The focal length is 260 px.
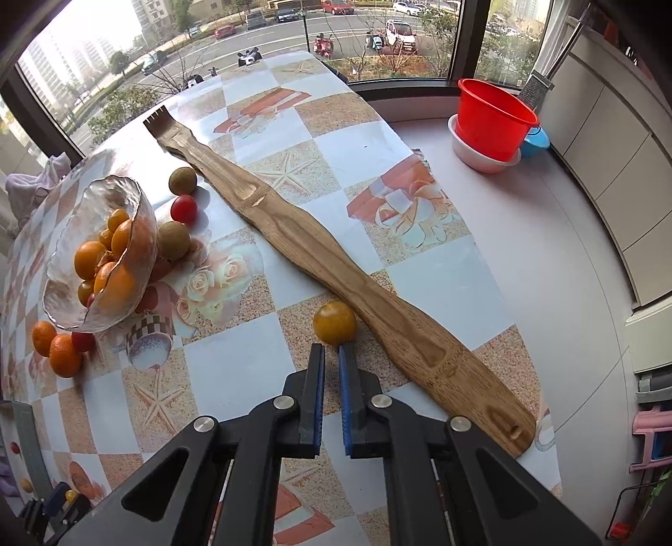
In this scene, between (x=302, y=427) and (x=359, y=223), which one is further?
(x=359, y=223)

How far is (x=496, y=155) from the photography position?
28.97 inches

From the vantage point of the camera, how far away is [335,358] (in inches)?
5.17

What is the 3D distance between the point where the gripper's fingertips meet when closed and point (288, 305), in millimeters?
39

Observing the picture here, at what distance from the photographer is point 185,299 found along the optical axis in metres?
0.151

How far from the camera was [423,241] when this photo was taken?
147 millimetres

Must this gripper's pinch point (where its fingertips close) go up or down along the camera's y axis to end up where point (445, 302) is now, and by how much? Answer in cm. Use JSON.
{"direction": "up", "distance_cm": 2.8}

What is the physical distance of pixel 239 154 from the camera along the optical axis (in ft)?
0.632

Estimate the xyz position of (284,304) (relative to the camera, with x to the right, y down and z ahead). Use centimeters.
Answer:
(-2.6, 1.0, 14.5)

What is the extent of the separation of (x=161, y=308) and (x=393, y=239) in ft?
0.527

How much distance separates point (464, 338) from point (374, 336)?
5.1 centimetres

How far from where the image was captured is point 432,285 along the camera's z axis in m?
0.139

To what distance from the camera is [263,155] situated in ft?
0.616

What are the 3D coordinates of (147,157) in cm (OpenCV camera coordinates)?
(-21.1, -15.0, 21.6)

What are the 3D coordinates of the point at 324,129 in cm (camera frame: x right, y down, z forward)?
(-0.5, -13.2, 18.9)

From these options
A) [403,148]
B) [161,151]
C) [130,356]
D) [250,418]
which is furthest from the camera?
[161,151]

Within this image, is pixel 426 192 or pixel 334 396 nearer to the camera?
pixel 334 396

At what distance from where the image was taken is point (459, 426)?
0.201 ft

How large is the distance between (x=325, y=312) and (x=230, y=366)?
0.065m

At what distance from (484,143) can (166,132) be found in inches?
38.47

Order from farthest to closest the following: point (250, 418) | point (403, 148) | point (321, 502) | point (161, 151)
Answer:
point (161, 151) → point (403, 148) → point (321, 502) → point (250, 418)

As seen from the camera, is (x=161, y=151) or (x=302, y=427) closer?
(x=302, y=427)

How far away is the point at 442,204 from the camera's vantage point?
0.155m

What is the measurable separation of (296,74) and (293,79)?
0.051ft

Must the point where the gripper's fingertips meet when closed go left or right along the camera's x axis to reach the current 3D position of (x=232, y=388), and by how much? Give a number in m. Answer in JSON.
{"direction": "left", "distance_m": 0.056}

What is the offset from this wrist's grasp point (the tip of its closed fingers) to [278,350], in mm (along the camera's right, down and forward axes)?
(-29, -2, 7)

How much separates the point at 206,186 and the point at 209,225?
43 millimetres
